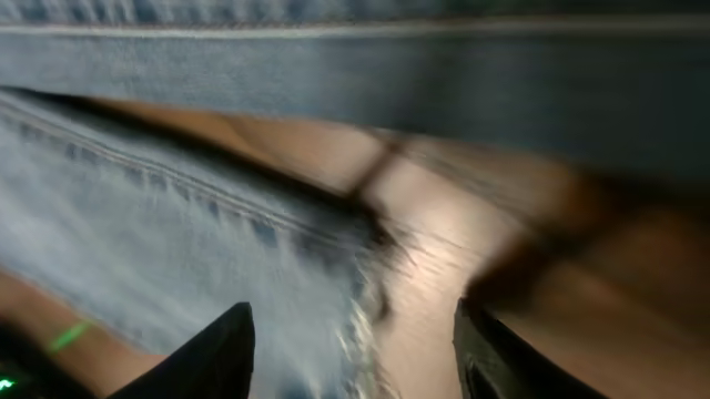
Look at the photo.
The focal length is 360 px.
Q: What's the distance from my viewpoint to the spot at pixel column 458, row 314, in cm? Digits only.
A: 9.1
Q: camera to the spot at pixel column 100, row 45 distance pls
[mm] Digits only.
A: 110
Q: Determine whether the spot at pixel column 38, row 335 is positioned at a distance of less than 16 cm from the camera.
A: No.
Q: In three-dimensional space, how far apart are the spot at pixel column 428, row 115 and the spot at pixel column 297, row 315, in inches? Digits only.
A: 3.5
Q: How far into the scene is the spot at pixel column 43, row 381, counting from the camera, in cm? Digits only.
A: 38.5
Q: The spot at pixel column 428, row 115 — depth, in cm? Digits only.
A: 7.6
